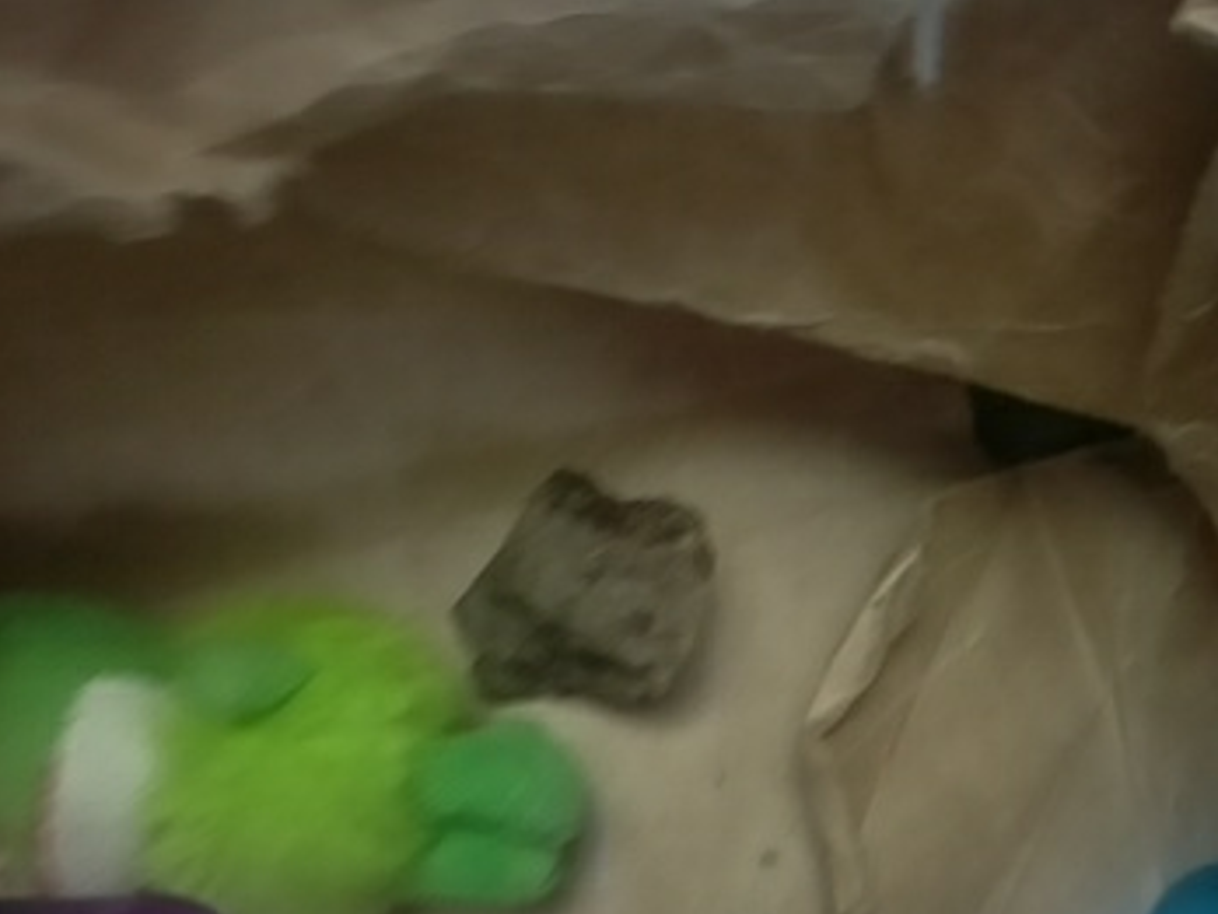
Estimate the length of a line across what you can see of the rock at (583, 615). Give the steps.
Actual size ≈ 3.1 cm
Edges: (577, 698), (594, 478)
Size in pixels = √((594 - 577)² + (698 - 478)²) = 221 px
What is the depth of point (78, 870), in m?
0.129
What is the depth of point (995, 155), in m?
0.107
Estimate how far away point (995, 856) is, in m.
0.168
